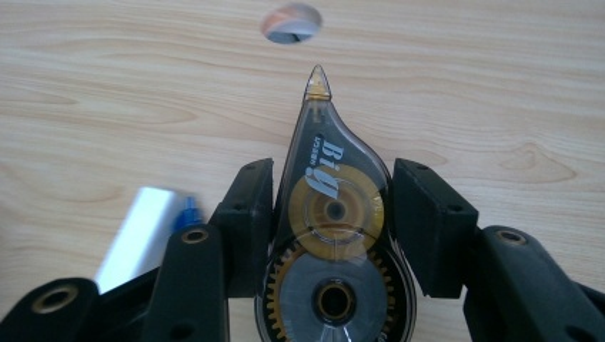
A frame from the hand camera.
Between the spot at (261, 280) and the table at (464, 86), which is further from where the shot was taken?
Answer:
the table at (464, 86)
Checking: how far is the eraser at (136, 235) from my camera right now, in centimeters?
Answer:
15.2 centimeters
What's the depth of the correction tape dispenser at (328, 235) in this frame, in centimeters?
Answer:
8.7 centimeters
